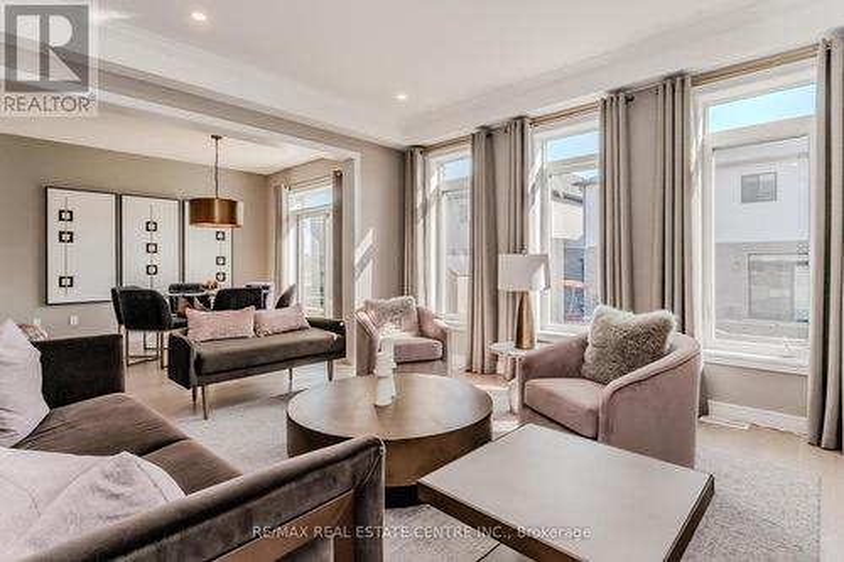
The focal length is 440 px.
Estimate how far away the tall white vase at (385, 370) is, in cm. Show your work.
Edges: (385, 335), (384, 406)
Actual span ≈ 40.2 cm
Span in pixels = √((385 − 384)² + (406 − 335)²) = 71 px
Distance = focal length × actual span / span in pixels = 440 × 40.2 / 71 = 249.1 cm
